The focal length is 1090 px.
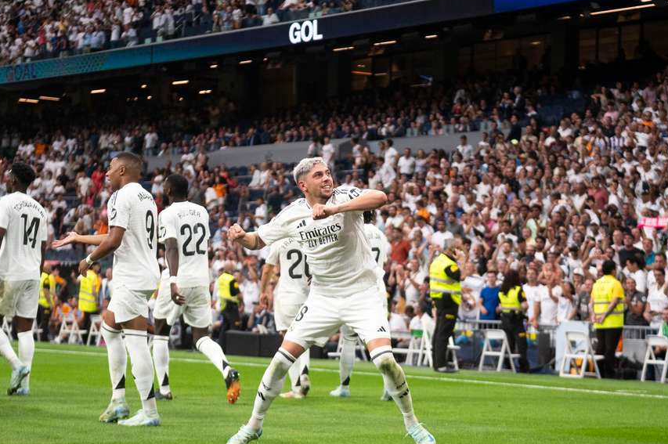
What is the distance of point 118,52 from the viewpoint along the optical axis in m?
39.2

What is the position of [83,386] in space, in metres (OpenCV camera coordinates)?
(-3.36, 2.21, 14.66)

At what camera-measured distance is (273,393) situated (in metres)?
8.65

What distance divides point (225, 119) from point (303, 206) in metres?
33.0

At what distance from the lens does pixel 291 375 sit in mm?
13631

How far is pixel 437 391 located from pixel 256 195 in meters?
18.0

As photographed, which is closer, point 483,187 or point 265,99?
point 483,187

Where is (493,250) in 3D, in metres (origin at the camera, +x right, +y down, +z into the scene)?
(3.29, 0.58, 22.57)

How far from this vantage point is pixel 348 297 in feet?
28.9

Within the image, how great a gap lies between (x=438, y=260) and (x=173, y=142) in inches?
916

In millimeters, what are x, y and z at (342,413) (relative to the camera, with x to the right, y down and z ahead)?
(92, 2061, 11752)

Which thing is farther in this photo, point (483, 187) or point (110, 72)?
point (110, 72)

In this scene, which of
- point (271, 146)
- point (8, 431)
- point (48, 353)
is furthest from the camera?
point (271, 146)

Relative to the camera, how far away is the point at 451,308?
1897cm

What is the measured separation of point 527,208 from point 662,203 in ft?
8.90

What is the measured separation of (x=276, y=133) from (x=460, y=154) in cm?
1090

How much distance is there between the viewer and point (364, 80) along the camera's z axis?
4022 cm

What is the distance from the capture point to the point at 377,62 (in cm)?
3995

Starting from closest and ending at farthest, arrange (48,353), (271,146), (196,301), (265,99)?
(196,301) < (48,353) < (271,146) < (265,99)

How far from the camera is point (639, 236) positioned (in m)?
20.5

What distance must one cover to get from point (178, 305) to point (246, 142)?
2469cm

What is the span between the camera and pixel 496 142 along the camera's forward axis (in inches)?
1061

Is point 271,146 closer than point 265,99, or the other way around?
point 271,146
